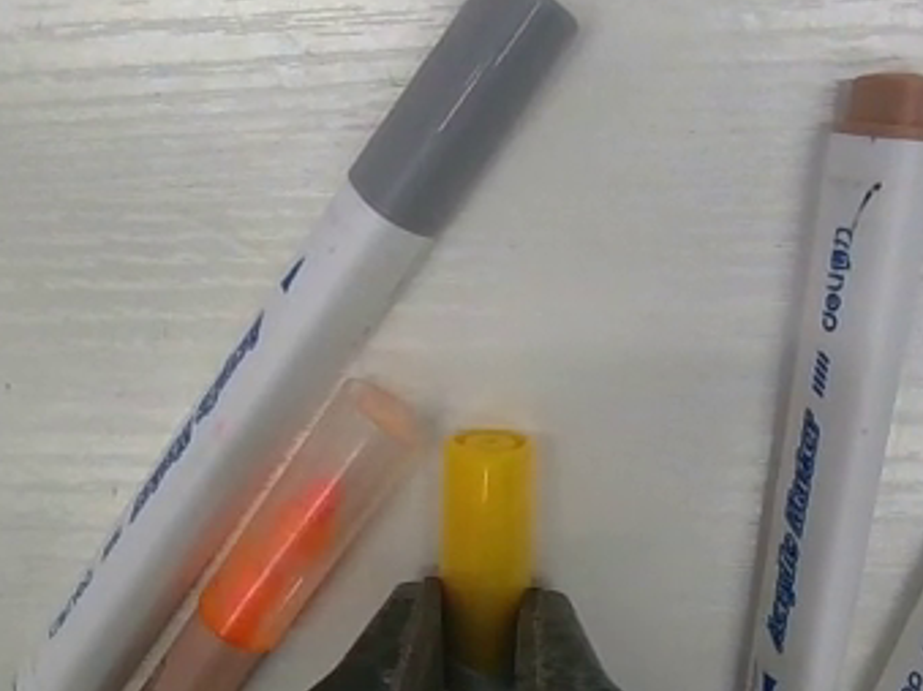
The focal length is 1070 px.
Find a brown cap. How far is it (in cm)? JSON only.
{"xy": [891, 104], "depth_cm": 12.0}
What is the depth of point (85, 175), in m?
0.131
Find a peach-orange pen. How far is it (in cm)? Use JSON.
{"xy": [360, 450], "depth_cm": 13.9}
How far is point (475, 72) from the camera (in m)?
0.123
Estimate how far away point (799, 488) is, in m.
0.137
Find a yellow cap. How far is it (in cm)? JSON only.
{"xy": [486, 463], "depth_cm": 13.5}
